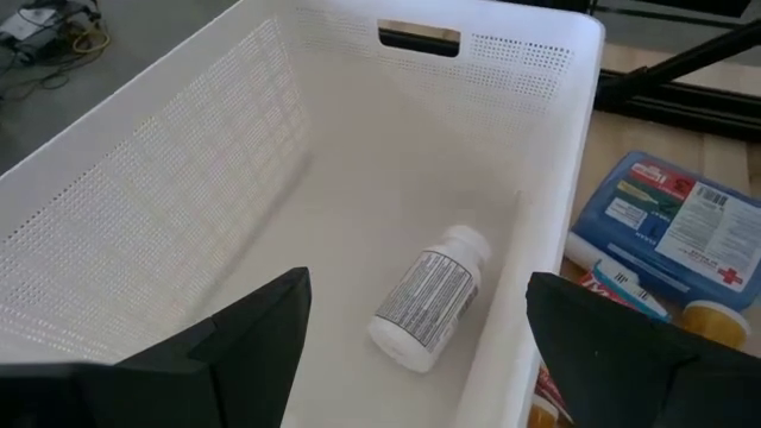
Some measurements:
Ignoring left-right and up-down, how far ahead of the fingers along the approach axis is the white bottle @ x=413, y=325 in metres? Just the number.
0.155
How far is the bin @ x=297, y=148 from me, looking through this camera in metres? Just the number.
0.471
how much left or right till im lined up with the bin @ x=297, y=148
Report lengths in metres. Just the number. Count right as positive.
-0.117
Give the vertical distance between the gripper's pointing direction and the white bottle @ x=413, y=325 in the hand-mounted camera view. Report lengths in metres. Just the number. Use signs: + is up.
-0.125
